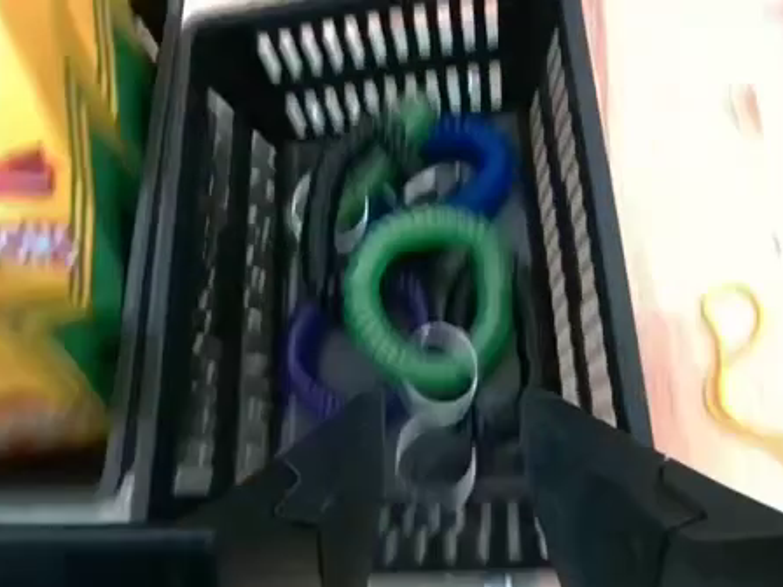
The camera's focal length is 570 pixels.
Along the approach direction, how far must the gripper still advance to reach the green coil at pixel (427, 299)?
6.5 cm

